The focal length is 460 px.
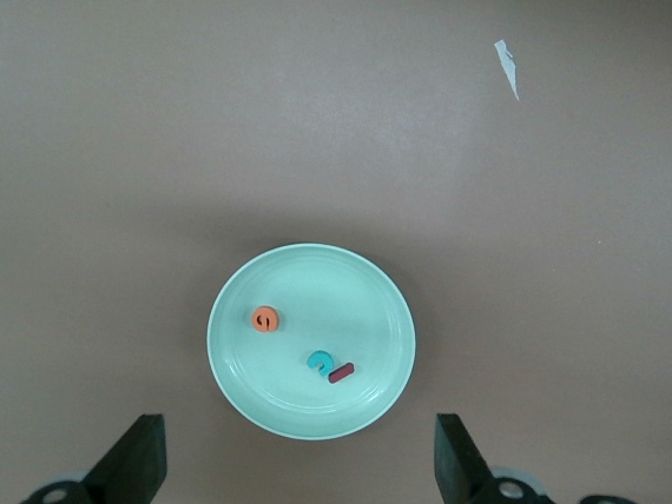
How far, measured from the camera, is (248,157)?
0.426 metres

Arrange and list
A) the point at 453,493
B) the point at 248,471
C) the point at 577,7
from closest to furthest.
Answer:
the point at 453,493 → the point at 577,7 → the point at 248,471

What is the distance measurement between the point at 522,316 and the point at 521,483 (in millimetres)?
376

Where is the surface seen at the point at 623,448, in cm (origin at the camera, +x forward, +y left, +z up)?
(48.0, -30.2, -20.6)

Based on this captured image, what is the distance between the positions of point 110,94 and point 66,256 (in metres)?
0.162

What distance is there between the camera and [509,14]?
40.3cm

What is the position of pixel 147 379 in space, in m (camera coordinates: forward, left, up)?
(0.468, 0.194, -0.132)

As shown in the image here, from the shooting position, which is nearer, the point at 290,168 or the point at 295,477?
the point at 290,168

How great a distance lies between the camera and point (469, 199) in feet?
1.422

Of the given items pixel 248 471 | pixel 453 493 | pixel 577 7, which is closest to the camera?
pixel 453 493

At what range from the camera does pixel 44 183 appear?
43.1 cm

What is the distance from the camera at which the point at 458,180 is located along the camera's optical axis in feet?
1.412

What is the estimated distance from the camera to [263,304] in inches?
17.47

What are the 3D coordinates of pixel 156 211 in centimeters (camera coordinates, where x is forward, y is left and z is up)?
(43.6, 17.3, 3.9)

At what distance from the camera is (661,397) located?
0.469 metres

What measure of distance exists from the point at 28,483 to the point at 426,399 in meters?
0.440

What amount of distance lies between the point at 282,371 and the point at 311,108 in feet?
0.842

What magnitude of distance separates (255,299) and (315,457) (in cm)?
18.6

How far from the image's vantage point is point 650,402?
0.470 meters

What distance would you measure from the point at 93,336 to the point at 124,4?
318 millimetres

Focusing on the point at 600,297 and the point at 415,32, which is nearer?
the point at 415,32

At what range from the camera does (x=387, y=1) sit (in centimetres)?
40.2

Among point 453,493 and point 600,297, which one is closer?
point 453,493
